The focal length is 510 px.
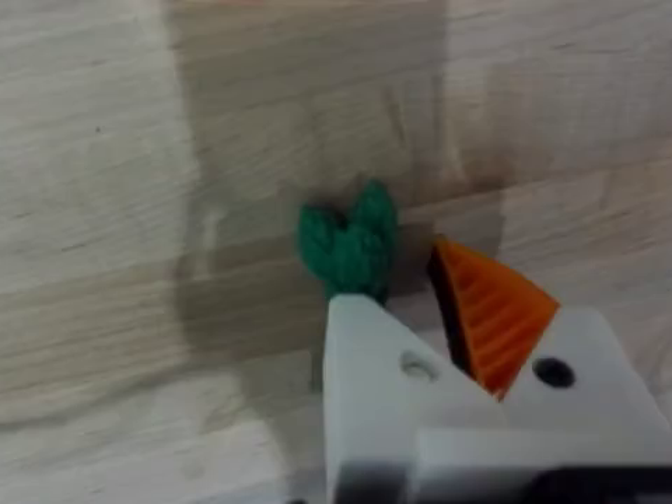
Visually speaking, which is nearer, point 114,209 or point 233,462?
point 114,209

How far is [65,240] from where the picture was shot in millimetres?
146

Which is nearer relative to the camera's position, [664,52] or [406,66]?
[406,66]

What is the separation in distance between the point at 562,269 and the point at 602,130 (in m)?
0.05

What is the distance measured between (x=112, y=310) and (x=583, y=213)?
6.64 inches

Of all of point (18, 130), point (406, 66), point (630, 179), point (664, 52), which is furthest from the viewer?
point (630, 179)

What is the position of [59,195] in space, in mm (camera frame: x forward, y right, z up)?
(138, -77, 16)

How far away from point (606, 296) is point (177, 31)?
0.634ft

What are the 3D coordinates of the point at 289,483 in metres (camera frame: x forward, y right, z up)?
(0.224, -0.021, -0.103)

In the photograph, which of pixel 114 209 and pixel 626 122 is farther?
pixel 626 122

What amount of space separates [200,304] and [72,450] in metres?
0.08

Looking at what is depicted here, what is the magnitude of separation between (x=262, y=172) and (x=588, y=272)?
0.456 ft

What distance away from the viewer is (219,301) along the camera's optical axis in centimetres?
16.9

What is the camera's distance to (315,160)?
15.2cm

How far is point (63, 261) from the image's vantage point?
0.15 metres

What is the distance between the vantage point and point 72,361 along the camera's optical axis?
0.548 ft

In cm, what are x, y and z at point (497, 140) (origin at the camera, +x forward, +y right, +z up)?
(16.7, 5.1, 3.5)

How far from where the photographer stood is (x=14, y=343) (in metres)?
0.16

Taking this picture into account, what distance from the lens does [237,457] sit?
0.21m

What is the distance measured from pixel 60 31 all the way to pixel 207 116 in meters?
0.04

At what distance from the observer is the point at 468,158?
16.7 cm

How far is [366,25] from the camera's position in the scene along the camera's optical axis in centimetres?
13.8

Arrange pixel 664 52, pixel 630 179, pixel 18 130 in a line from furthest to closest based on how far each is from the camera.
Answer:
pixel 630 179 → pixel 664 52 → pixel 18 130
